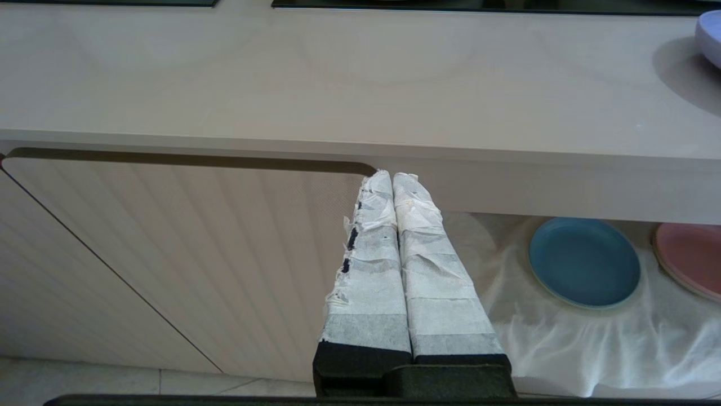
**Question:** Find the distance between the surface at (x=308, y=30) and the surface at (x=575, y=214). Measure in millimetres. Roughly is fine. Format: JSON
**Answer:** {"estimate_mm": 368}

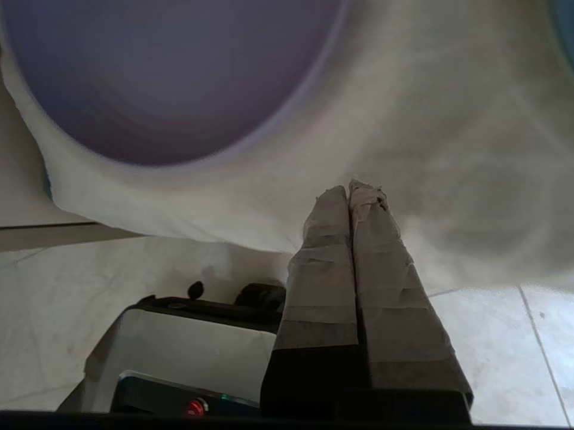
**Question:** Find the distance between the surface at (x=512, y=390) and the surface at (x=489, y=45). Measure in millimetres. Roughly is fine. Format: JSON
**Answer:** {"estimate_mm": 604}

